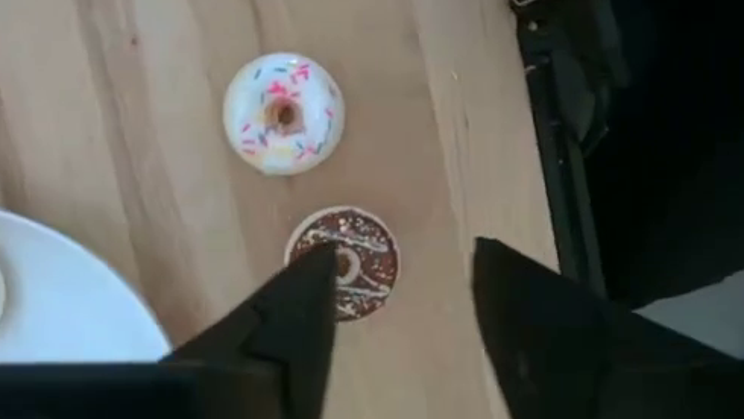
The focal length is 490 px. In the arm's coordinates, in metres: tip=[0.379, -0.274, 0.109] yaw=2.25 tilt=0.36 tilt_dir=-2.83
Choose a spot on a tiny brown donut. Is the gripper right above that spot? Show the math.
Tiny brown donut: at (345, 226)
Spot straight below the gripper: (348, 209)
Error right in the picture ≈ -0.001 m
Error up in the picture ≈ -0.007 m
Picture right, in the arm's axes = (cos(yaw), sin(yaw)) = (cos(2.25), sin(2.25)) = (-0.628, 0.778)
Picture up, in the arm's axes = (-sin(yaw), cos(yaw)) = (-0.778, -0.628)
Move = error right × picture right + error up × picture up = -0.001 × (-0.628, 0.778) + (-0.007) × (-0.778, -0.628) = (0.006, 0.004) m
Target = tip + move = (0.379, -0.274) + (0.006, 0.004) = (0.385, -0.270) m
Distance to move = √(0.006² + 0.004²) = 0.007 m
Lined up (within 0.02 m)? 0.007 < 0.02, so yes
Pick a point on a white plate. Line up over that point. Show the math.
White plate: at (79, 319)
Spot straight below the gripper: (348, 209)
Error right in the picture ≈ -0.112 m
Error up in the picture ≈ -0.045 m
Picture right, in the arm's axes = (cos(yaw), sin(yaw)) = (cos(2.25), sin(2.25)) = (-0.628, 0.778)
Picture up, in the arm's axes = (-sin(yaw), cos(yaw)) = (-0.778, -0.628)
Move = error right × picture right + error up × picture up = -0.112 × (-0.628, 0.778) + (-0.045) × (-0.778, -0.628) = (0.105, -0.059) m
Target = tip + move = (0.379, -0.274) + (0.105, -0.059) = (0.484, -0.333) m
Distance to move = √(0.105² + (-0.059)²) = 0.120 m
Already lined up (within 0.02 m)? 0.120 ≥ 0.02, so no
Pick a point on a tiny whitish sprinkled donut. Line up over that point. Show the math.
Tiny whitish sprinkled donut: at (284, 100)
Spot straight below the gripper: (348, 209)
Error right in the picture ≈ -0.025 m
Error up in the picture ≈ 0.045 m
Picture right, in the arm's axes = (cos(yaw), sin(yaw)) = (cos(2.25), sin(2.25)) = (-0.628, 0.778)
Picture up, in the arm's axes = (-sin(yaw), cos(yaw)) = (-0.778, -0.628)
Move = error right × picture right + error up × picture up = -0.025 × (-0.628, 0.778) + 0.045 × (-0.778, -0.628) = (-0.019, -0.048) m
Target = tip + move = (0.379, -0.274) + (-0.019, -0.048) = (0.360, -0.322) m
Distance to move = √((-0.019)² + (-0.048)²) = 0.052 m
Already lined up (within 0.02 m)? 0.052 ≥ 0.02, so no
